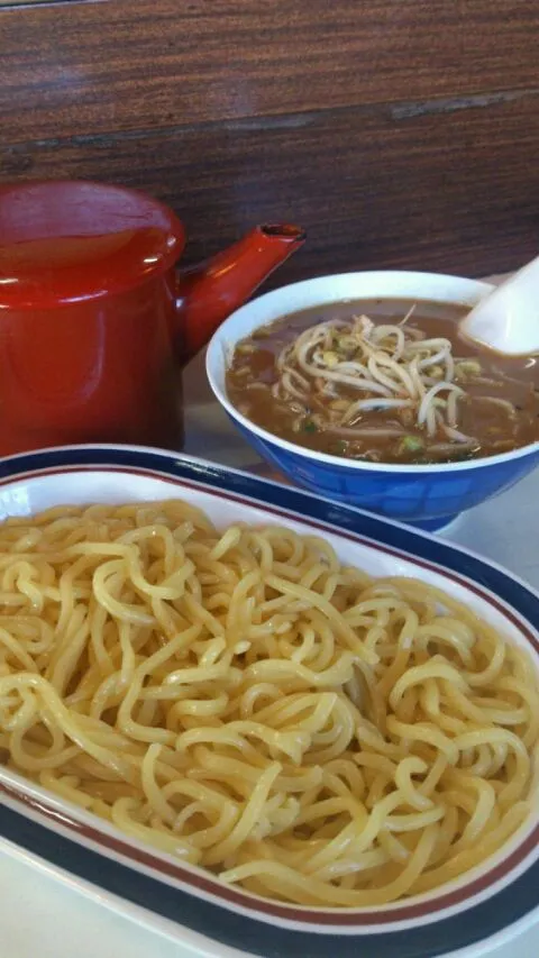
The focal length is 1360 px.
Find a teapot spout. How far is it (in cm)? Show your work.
Position in the image: (228, 282)
Opposite edges: (179, 331), (294, 226)
Size in the image = √((294 − 179)² + (331 − 226)²) = 156 px
Actual size ≈ 7.0 cm
Depth = focal length × actual size ÷ size in the image = 1360 × 7.0 ÷ 156 = 61.0 cm
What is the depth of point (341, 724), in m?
0.502
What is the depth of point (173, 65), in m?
0.653
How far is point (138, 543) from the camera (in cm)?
55.3
